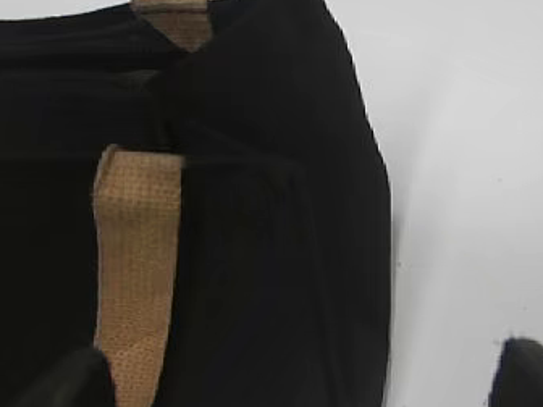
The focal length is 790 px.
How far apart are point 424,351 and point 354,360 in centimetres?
8.1

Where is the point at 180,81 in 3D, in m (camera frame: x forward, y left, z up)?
(0.238, 0.027, 0.036)

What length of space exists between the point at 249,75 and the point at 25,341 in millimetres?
131

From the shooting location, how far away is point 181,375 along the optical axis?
0.289m

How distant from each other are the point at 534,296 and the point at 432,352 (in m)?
0.058

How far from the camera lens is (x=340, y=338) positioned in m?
0.280

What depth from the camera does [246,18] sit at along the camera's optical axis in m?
0.239

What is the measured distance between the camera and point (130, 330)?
27.2 cm

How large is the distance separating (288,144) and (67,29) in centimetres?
9.0

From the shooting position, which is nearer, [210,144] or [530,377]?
[530,377]

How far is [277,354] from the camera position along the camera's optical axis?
0.280m

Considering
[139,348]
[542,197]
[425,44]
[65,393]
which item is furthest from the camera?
[425,44]

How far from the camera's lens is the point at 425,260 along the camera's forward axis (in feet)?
1.311

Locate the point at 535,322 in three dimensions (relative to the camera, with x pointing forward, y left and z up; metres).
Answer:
(0.370, -0.126, -0.057)

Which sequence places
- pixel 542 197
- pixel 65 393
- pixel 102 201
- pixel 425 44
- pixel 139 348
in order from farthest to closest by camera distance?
pixel 425 44, pixel 542 197, pixel 139 348, pixel 102 201, pixel 65 393

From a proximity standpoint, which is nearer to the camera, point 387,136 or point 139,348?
point 139,348

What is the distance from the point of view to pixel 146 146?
0.790 ft

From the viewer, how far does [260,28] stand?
0.785ft

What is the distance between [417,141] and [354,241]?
164mm

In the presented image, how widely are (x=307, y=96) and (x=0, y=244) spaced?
111mm

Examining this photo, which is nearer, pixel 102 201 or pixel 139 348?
pixel 102 201

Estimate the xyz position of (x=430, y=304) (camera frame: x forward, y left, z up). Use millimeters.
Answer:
(385, -78, -50)

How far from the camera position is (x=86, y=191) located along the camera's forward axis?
0.810 feet
